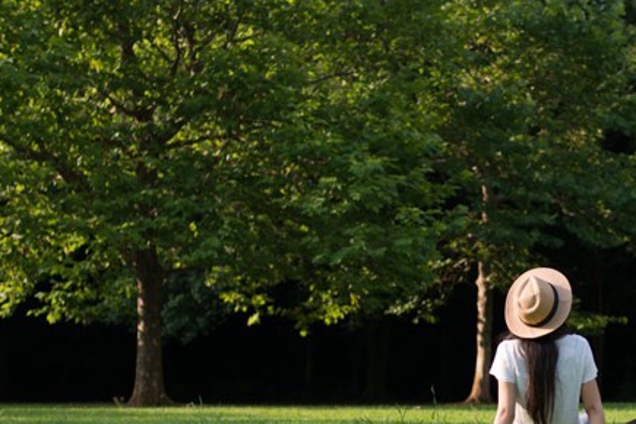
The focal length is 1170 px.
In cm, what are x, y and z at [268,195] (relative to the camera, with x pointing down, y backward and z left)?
(-30, -2069, 87)

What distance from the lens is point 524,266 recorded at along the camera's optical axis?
2549 cm

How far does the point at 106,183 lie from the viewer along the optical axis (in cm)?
1950

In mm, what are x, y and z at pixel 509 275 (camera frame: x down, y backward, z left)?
(1429, -25993, -4294)

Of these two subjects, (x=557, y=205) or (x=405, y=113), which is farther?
(x=557, y=205)

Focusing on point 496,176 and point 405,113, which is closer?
point 405,113

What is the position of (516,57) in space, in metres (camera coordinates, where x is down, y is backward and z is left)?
(-3.48, -26.03, -4.48)

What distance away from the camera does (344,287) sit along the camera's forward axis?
20921 millimetres

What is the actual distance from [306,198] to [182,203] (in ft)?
6.69

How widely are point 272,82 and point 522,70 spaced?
8.61 m

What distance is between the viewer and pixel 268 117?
19.7 meters

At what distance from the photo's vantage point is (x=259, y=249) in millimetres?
20575

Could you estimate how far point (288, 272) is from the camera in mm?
21149

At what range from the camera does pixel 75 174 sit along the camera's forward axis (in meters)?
20.6

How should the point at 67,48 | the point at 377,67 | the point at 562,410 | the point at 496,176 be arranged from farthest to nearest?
the point at 496,176 → the point at 377,67 → the point at 67,48 → the point at 562,410

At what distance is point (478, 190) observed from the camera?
26.5 m

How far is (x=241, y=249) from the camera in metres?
20.3

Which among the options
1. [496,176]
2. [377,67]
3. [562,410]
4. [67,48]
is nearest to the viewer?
[562,410]

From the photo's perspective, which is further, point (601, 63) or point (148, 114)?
point (601, 63)

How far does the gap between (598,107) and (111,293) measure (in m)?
11.3

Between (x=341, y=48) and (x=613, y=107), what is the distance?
7.56m

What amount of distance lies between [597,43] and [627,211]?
3798 millimetres

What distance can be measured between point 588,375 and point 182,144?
49.3ft
